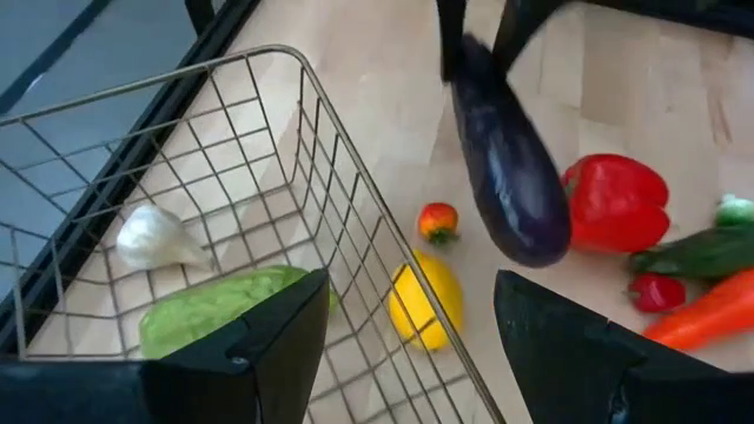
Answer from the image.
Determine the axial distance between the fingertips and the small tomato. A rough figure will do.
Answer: The small tomato: 18 cm.
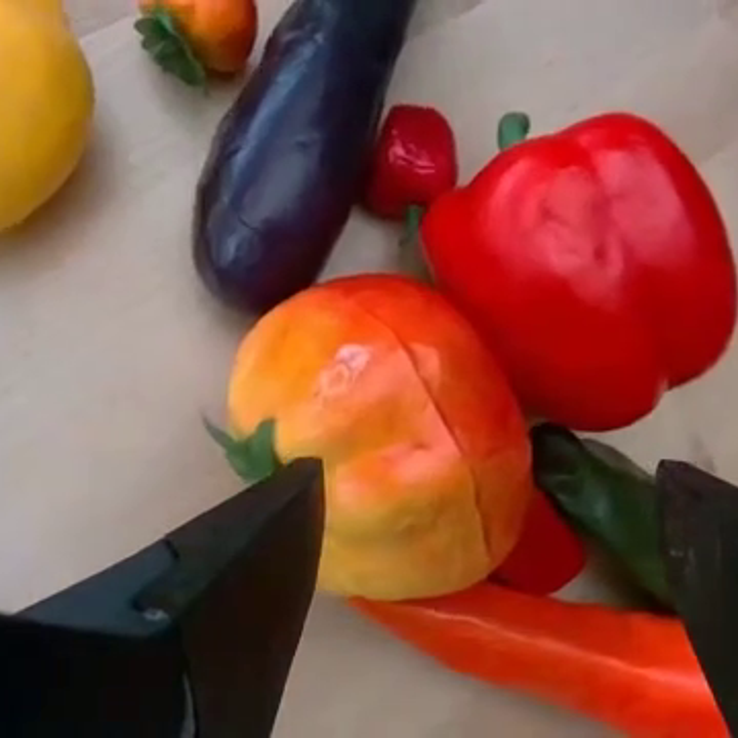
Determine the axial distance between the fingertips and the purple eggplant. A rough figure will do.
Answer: The purple eggplant: 8 cm.
